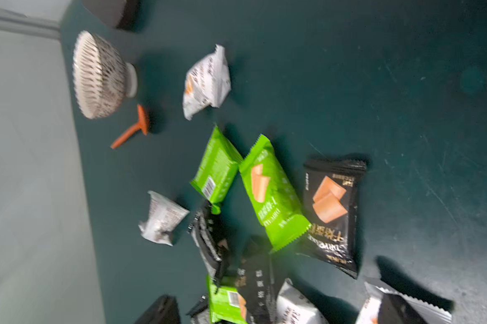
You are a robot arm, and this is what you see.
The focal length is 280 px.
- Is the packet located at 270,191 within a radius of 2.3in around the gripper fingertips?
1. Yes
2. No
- 2
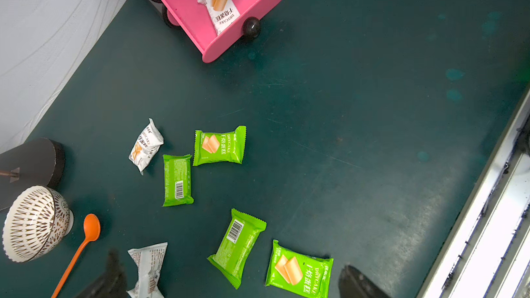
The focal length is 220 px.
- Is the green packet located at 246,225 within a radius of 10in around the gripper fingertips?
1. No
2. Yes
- 2
